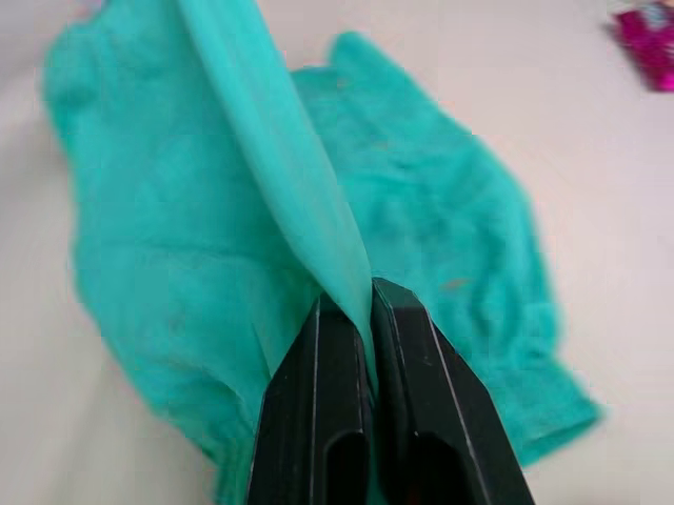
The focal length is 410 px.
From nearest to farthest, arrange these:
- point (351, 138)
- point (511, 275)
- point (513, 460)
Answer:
point (513, 460) → point (511, 275) → point (351, 138)

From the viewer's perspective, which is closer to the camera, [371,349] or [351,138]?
[371,349]

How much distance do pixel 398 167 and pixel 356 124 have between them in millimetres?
52

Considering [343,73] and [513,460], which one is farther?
[343,73]

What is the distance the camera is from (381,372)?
66 millimetres

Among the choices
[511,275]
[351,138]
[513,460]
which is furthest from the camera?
[351,138]

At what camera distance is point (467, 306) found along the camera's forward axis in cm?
17.4

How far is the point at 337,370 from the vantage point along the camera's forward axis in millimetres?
62

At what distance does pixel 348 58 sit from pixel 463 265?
0.216m

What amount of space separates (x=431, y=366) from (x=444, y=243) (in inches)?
5.45

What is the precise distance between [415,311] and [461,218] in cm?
14.4

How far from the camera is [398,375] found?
2.45 inches

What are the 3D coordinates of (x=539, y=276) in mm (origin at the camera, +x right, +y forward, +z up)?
(88, 177, -12)

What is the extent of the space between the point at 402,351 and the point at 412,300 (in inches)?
0.53

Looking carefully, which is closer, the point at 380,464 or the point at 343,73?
the point at 380,464

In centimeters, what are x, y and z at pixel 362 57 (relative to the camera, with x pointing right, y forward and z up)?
(2.0, 32.2, 15.0)

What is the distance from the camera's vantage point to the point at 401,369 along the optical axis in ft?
0.205

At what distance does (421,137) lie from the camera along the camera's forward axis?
0.247 m

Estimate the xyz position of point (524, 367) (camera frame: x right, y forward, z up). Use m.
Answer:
(0.072, 0.158, -0.046)

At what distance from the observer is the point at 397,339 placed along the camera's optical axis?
67 mm

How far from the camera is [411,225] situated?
0.671 feet

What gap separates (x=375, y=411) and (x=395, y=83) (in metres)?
0.276

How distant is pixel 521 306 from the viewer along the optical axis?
165mm
